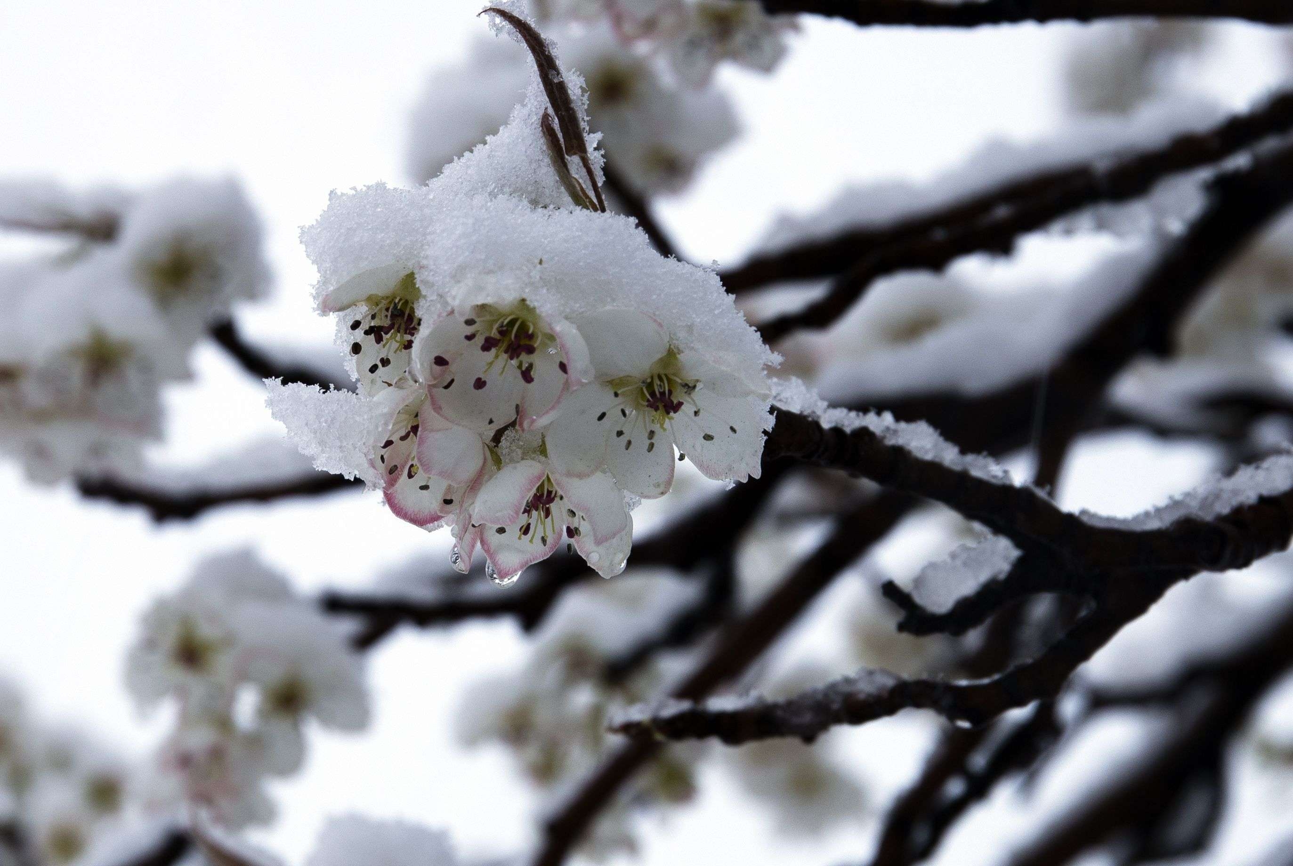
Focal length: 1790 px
> Check if the pear blossom at 241,684 is closer to camera than the snow on flower at 525,354. Return a boolean.
false
> Check if the white flower petal at 479,390 is closer to camera than pixel 251,727. Return a boolean.
true
> Check if pixel 795,260 is closer to camera than pixel 446,454. Return a boolean.
false
> distance camera the flower center at 510,338
about 23.1 centimeters
> What's the range from the camera to pixel 611,490?
about 24.1 centimeters
> What is the true 3D distance from the flower center at 510,338 to the pear blossom at 241,684?
about 27.2 centimeters
